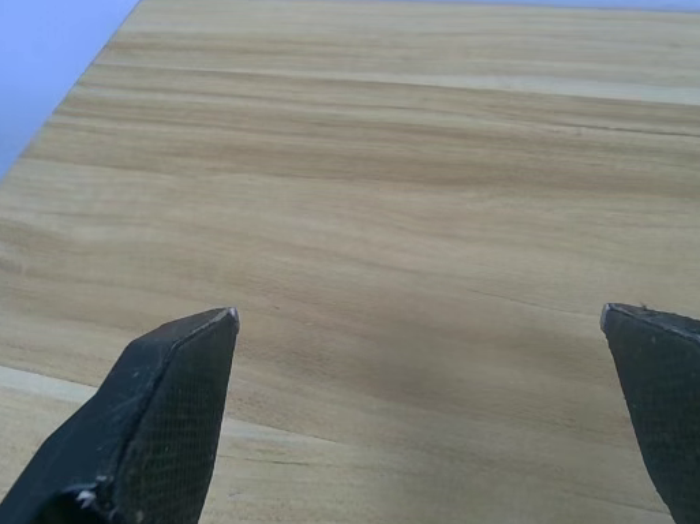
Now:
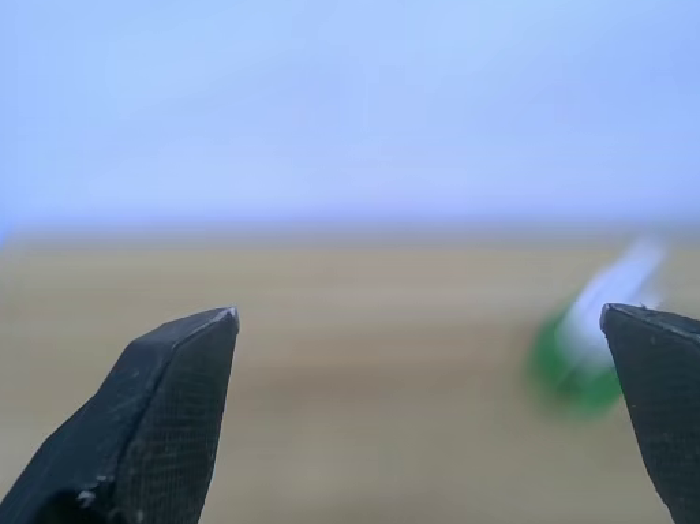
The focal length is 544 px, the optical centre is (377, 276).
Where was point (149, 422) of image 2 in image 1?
on the gripper
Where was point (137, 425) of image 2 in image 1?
on the gripper
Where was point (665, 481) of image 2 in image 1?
on the gripper
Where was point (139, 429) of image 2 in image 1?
on the gripper
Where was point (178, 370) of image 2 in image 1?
on the gripper
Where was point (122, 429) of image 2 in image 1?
on the gripper
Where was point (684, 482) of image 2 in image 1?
on the gripper
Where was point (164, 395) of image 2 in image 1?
on the gripper
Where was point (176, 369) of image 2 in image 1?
on the gripper
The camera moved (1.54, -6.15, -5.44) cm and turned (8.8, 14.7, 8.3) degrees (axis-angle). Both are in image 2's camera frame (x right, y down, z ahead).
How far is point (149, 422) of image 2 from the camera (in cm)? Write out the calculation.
Match in image 1: it moves with the camera, so can't triangulate
Depth ≈ 6.3 cm
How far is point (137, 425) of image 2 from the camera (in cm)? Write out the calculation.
Match in image 1: it moves with the camera, so can't triangulate
Depth ≈ 6.2 cm
